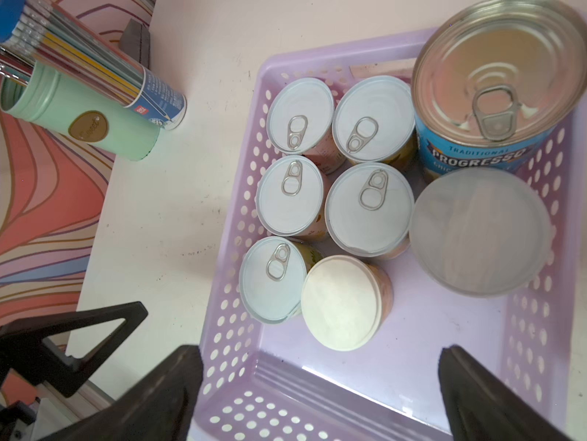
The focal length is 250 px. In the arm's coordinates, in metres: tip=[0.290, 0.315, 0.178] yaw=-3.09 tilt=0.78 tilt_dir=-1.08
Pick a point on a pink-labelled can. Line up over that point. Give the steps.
Pink-labelled can: pixel (300, 115)
Spot straight below the gripper: (378, 321)
Offset right in the image: about -0.071 m
Offset up in the image: about 0.180 m
Image right, in the arm's axes = (cos(yaw), sin(yaw)) = (cos(-3.09), sin(-3.09)) = (-0.999, -0.052)
Image up, in the arm's axes = (-sin(yaw), cos(yaw)) = (0.052, -0.999)
Move = offset right * image right + offset up * image up = -0.071 * (-0.999, -0.052) + 0.180 * (0.052, -0.999) = (0.080, -0.176) m
Target = tip + move = (0.290, 0.315) + (0.080, -0.176) = (0.370, 0.139) m
Length of the move = sqrt(0.080^2 + (-0.176)^2) = 0.193 m
Lined up before moving (within 0.02 m)? 0.193 >= 0.02, so no
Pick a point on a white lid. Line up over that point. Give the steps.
White lid: pixel (481, 224)
Spot straight below the gripper: (378, 321)
Offset right in the image: about 0.071 m
Offset up in the image: about 0.060 m
Image right, in the arm's axes = (cos(yaw), sin(yaw)) = (cos(-3.09), sin(-3.09)) = (-0.999, -0.052)
Image up, in the arm's axes = (-sin(yaw), cos(yaw)) = (0.052, -0.999)
Move = offset right * image right + offset up * image up = 0.071 * (-0.999, -0.052) + 0.060 * (0.052, -0.999) = (-0.068, -0.064) m
Target = tip + move = (0.290, 0.315) + (-0.068, -0.064) = (0.222, 0.251) m
Length of the move = sqrt((-0.068)^2 + (-0.064)^2) = 0.093 m
Lined up before moving (within 0.02 m)? 0.093 >= 0.02, so no
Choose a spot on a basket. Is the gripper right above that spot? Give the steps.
Basket: pixel (283, 389)
Spot straight below the gripper: (378, 321)
Offset right in the image: about -0.122 m
Offset up in the image: about -0.084 m
Image right, in the arm's axes = (cos(yaw), sin(yaw)) = (cos(-3.09), sin(-3.09)) = (-0.999, -0.052)
Image up, in the arm's axes = (-sin(yaw), cos(yaw)) = (0.052, -0.999)
Move = offset right * image right + offset up * image up = -0.122 * (-0.999, -0.052) + (-0.084) * (0.052, -0.999) = (0.118, 0.090) m
Target = tip + move = (0.290, 0.315) + (0.118, 0.090) = (0.408, 0.405) m
Length of the move = sqrt(0.118^2 + 0.090^2) = 0.148 m
Lined up (within 0.02 m)? 0.148 >= 0.02, so no
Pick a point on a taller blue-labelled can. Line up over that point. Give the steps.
Taller blue-labelled can: pixel (503, 68)
Spot straight below the gripper: (378, 321)
Offset right in the image: about 0.087 m
Offset up in the image: about 0.141 m
Image right, in the arm's axes = (cos(yaw), sin(yaw)) = (cos(-3.09), sin(-3.09)) = (-0.999, -0.052)
Image up, in the arm's axes = (-sin(yaw), cos(yaw)) = (0.052, -0.999)
Move = offset right * image right + offset up * image up = 0.087 * (-0.999, -0.052) + 0.141 * (0.052, -0.999) = (-0.080, -0.145) m
Target = tip + move = (0.290, 0.315) + (-0.080, -0.145) = (0.210, 0.170) m
Length of the move = sqrt((-0.080)^2 + (-0.145)^2) = 0.166 m
Lined up before moving (within 0.02 m)? 0.166 >= 0.02, so no
